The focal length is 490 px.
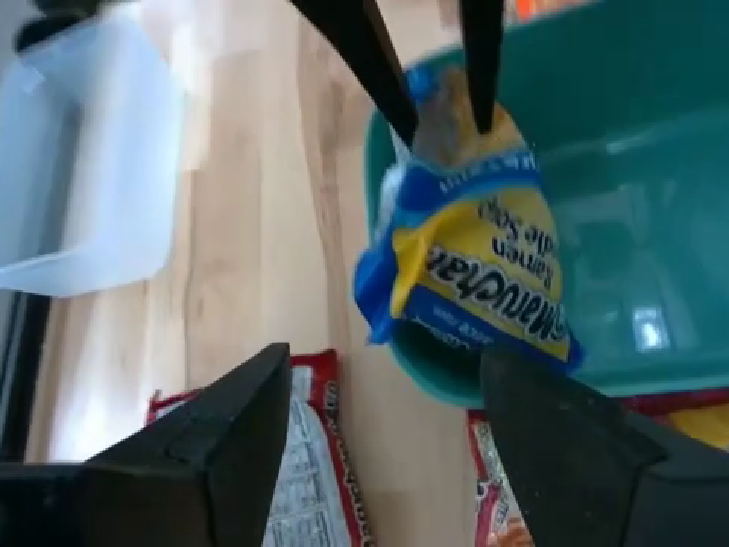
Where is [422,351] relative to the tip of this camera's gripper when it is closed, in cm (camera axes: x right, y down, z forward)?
(1.5, 0.7, 6.3)

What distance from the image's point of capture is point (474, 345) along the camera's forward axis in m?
0.18

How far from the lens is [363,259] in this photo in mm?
145

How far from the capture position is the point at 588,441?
68 millimetres

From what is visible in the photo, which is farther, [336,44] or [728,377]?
[728,377]

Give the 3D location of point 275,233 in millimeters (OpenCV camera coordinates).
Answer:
(-56, -25, 305)

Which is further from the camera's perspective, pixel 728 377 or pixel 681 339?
pixel 681 339

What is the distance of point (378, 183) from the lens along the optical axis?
19.2cm

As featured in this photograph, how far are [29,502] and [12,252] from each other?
0.38m

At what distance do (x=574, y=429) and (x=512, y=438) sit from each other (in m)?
0.02

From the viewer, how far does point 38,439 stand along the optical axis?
319 millimetres

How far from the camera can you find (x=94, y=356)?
325mm

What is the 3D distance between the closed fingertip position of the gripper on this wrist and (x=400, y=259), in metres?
0.04

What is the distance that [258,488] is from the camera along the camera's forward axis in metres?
0.08

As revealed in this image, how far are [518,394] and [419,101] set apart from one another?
109 millimetres

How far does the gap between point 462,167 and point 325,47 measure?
0.757ft

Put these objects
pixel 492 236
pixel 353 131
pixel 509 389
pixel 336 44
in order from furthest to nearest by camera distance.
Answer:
pixel 353 131 > pixel 492 236 > pixel 336 44 > pixel 509 389

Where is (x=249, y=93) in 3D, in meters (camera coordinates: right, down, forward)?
(-0.084, -0.131, 0.355)

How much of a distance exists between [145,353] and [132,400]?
3.0 centimetres

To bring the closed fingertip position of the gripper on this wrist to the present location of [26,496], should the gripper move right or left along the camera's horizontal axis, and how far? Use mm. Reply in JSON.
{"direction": "left", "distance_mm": 29}

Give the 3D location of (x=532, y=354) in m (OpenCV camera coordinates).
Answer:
(0.063, 0.031, 0.189)

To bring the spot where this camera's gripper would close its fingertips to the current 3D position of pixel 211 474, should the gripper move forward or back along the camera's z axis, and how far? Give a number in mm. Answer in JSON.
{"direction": "back", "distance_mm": 52}

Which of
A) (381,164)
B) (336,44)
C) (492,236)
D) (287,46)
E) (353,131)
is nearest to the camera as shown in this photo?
(336,44)

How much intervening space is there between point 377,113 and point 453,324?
0.09 metres

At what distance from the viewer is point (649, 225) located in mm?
227

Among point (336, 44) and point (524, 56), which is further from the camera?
point (524, 56)

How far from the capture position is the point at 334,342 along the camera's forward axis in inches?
10.48
